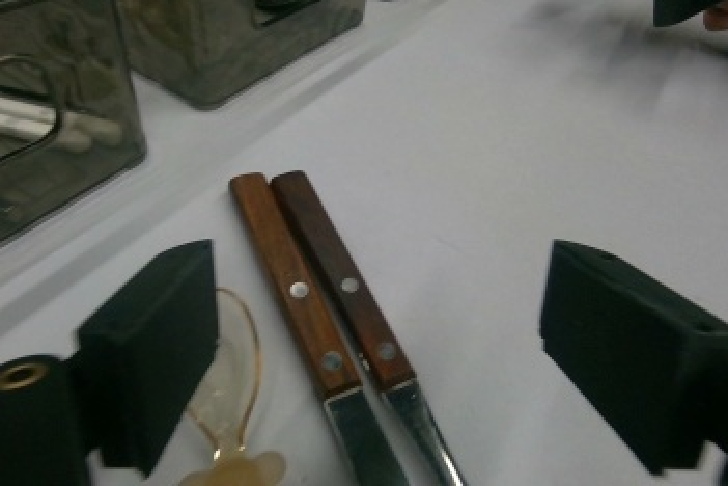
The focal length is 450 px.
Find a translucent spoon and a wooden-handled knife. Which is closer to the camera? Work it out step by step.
Translucent spoon: at (222, 403), depth ~ 13.7 cm
Wooden-handled knife: at (308, 221), depth ~ 17.5 cm
Depths: 13.7 < 17.5
Closer to the camera: translucent spoon
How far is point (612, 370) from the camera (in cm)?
7.6
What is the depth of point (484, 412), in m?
0.145
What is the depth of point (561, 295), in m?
0.088
